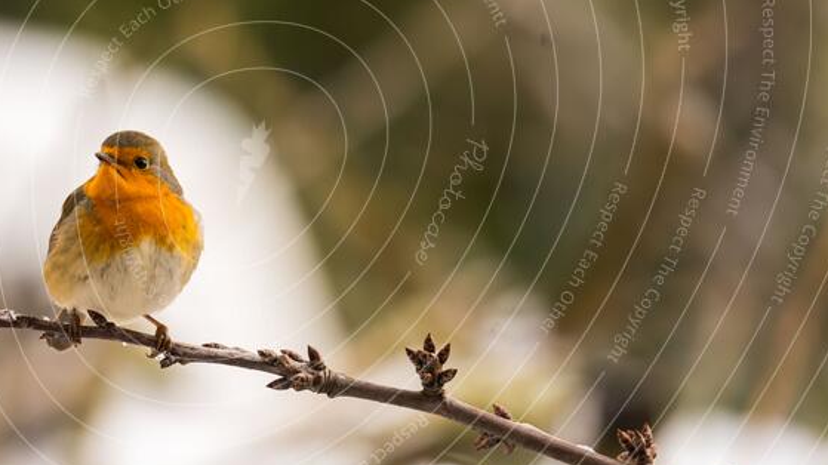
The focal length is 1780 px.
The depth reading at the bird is 0.76 m.
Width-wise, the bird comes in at 0.06 m.
